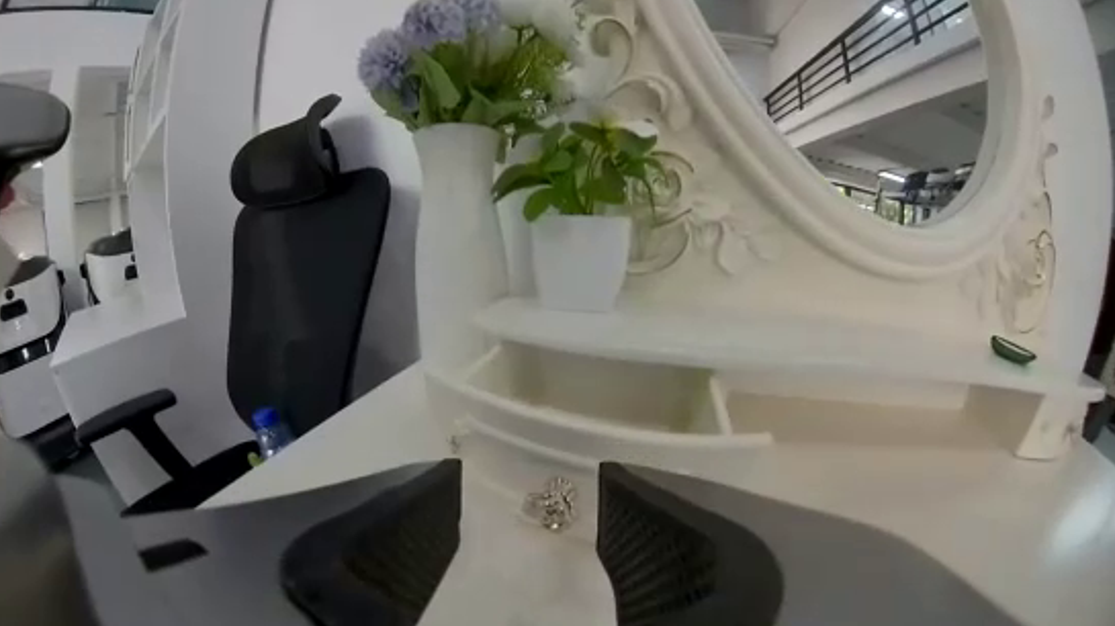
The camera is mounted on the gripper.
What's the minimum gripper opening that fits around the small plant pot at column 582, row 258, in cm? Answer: about 6.3 cm
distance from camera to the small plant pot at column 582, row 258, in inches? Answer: about 7.9 in
